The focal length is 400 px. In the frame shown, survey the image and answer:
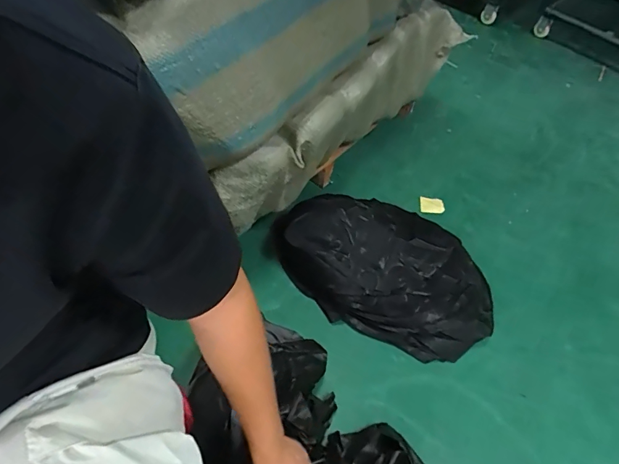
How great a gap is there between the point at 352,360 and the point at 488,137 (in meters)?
0.972

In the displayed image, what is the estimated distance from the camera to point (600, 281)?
41.07 inches

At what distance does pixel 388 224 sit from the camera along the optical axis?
3.320 ft

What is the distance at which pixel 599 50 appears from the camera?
5.463 feet

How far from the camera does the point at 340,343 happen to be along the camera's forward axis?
920 mm

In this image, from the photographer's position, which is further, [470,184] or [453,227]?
[470,184]

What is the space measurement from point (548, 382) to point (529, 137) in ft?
2.917

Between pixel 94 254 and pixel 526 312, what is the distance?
39.46 inches

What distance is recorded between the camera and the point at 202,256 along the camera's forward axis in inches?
12.29

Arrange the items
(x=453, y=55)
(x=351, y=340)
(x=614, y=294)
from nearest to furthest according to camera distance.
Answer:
(x=351, y=340)
(x=614, y=294)
(x=453, y=55)

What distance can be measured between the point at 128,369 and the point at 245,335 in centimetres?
12.1

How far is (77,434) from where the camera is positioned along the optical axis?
0.367 meters

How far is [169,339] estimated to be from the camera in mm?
597

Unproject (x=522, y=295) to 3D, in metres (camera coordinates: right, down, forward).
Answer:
(0.542, 0.161, 0.994)

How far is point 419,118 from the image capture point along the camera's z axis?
1399mm

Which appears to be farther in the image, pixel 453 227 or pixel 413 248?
pixel 453 227

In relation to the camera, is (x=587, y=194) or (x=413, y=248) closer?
(x=413, y=248)

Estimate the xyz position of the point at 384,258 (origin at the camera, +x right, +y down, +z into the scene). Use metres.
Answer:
(0.185, 0.064, 0.973)

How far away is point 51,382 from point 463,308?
2.593 feet

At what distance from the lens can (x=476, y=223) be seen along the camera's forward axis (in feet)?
3.651

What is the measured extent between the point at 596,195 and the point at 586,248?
9.38 inches

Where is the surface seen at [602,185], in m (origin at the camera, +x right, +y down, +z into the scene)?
(0.962, -0.153, 1.268)

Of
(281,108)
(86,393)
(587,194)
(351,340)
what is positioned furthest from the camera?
(587,194)
